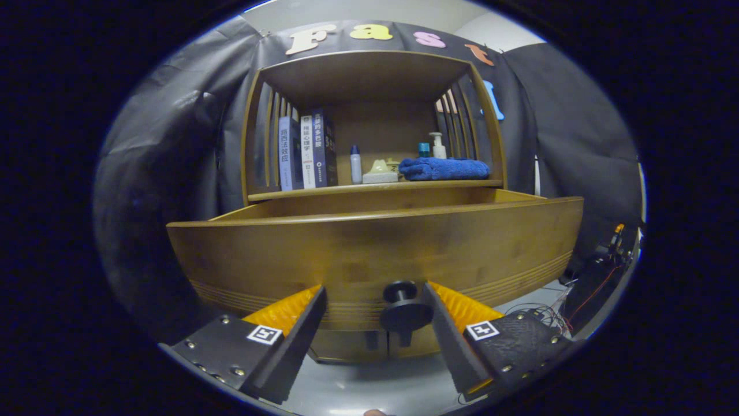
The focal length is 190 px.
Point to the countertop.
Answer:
[375,188]

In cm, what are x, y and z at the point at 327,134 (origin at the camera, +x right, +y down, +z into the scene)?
(-14.2, -29.1, 52.6)

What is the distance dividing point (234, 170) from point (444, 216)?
0.752 metres

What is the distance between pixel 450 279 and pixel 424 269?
0.028m

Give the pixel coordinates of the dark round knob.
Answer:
(402, 309)

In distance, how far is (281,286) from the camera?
0.446 feet

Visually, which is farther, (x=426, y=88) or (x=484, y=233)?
(x=426, y=88)

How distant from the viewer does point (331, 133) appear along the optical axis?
22.97 inches

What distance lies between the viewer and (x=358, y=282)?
0.445 ft

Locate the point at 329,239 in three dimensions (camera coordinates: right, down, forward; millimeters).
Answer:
(-30, 19, 127)

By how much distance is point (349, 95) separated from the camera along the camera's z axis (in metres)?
0.530

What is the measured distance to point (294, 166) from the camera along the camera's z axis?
1.610 feet

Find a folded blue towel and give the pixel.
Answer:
(444,168)

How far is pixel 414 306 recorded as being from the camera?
0.107 metres

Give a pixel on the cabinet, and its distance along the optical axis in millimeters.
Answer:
(369, 74), 395 millimeters

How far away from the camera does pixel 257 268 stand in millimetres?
132

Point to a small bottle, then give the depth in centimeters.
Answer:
(355, 165), 56.7 centimeters

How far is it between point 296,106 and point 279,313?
29.42 inches

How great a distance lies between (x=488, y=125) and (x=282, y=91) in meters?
0.590

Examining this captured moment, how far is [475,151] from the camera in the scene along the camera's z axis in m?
0.420

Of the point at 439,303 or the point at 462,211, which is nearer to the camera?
the point at 439,303

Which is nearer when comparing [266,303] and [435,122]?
[266,303]

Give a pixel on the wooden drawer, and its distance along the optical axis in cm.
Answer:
(369, 248), 12.9 cm
